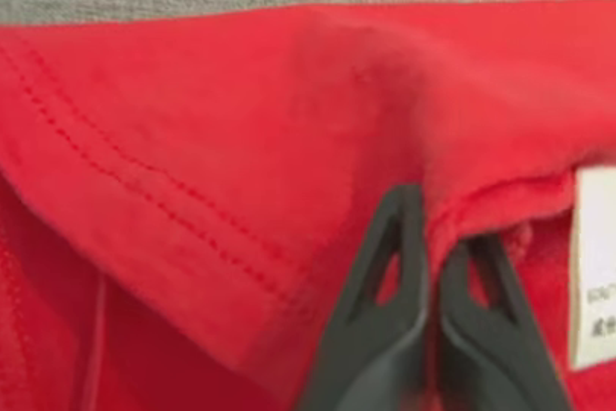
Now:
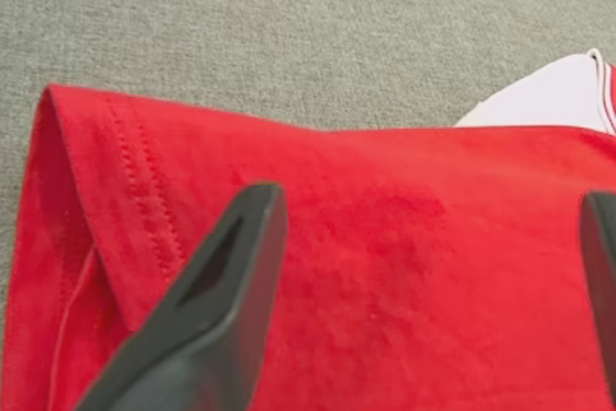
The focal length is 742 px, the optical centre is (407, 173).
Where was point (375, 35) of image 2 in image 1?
out of view
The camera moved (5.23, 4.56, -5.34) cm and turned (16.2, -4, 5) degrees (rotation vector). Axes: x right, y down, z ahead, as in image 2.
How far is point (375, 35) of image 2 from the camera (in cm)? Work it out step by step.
Match in image 1: out of view, so can't triangulate
Depth ≈ 29.0 cm
